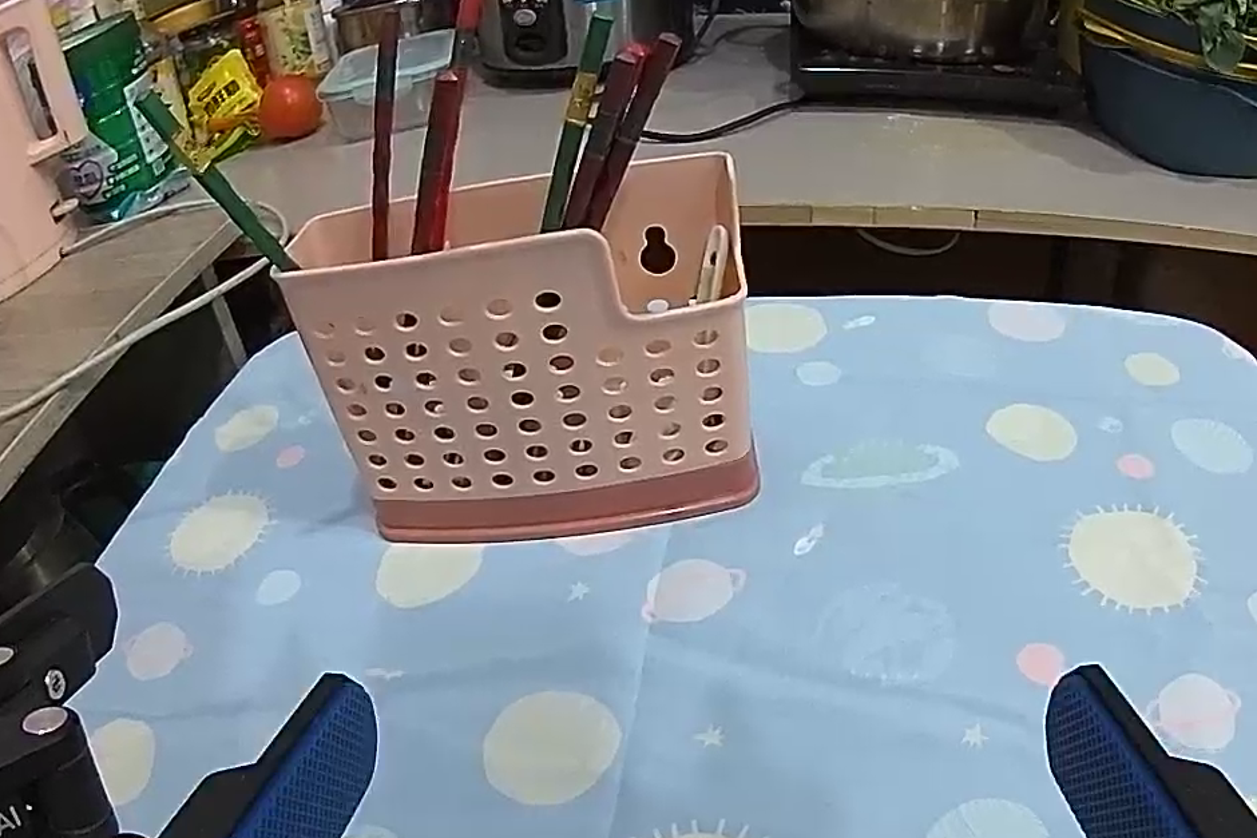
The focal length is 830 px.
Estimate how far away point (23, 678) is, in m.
0.092
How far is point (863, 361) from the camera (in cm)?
45.9
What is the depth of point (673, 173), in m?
0.335
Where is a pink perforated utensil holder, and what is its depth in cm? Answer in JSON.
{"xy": [502, 382], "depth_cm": 32.2}
